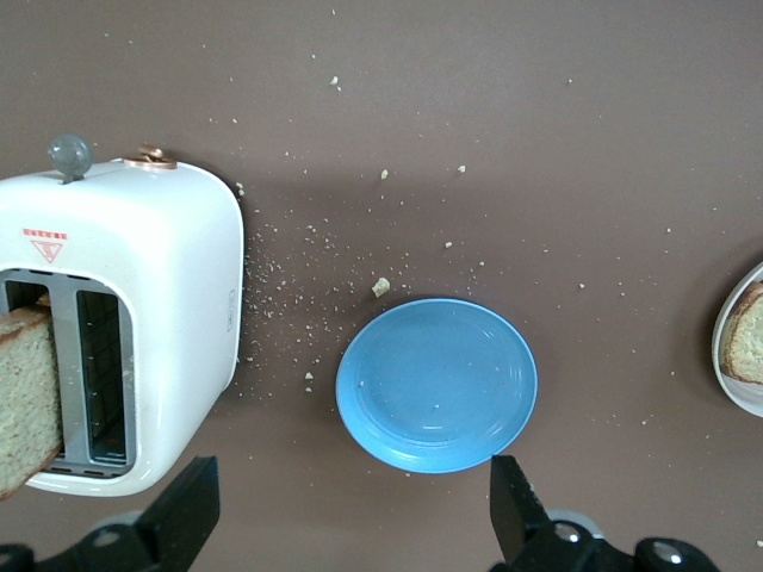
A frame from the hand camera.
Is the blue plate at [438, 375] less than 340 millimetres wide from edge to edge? yes
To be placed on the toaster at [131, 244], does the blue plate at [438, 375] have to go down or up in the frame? up
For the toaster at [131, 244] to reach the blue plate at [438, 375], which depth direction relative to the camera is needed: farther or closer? farther
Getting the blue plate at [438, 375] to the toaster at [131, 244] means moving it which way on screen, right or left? left
